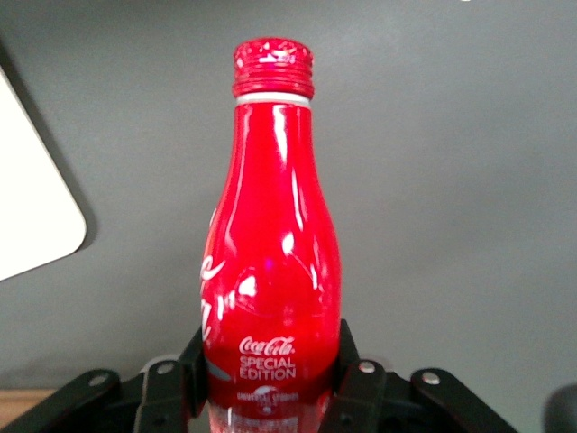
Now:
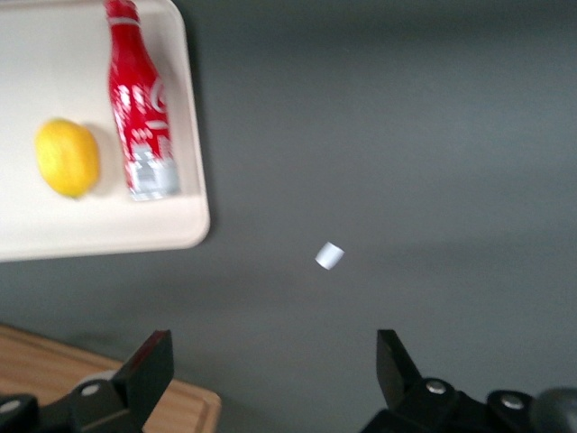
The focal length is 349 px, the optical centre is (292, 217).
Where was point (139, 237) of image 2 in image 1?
[23, 259]
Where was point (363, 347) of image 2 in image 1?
hidden
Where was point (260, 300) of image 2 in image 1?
[168, 285]
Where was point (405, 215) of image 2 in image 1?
hidden
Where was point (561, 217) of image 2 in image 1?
[433, 116]
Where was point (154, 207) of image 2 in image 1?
[27, 224]
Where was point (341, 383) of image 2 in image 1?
hidden
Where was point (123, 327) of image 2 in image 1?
[41, 353]
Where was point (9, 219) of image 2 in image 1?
out of view
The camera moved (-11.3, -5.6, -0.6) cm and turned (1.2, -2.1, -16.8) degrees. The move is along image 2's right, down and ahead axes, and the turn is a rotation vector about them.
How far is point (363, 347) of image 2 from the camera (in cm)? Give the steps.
Match in image 1: hidden, so can't triangulate
Depth: about 43.9 cm
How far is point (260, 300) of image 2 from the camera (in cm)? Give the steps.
Match in image 1: (168, 285)
Lens distortion: small
Without the rotation = (168, 285) rotated by (-1.2, 2.1, 16.8) degrees = (167, 255)
Disparity in x = 167 - 260 = -93 px
Pixels from centre = 167 - 292 = -125 px
Depth = (focal length * move right - pixels from centre * move ahead) / disparity = (349 * (-11.3) - (-125) * (-0.6)) / (-93) = (-3943.7 - 75) / (-93) = -4018.7 / (-93) = 43.2 cm
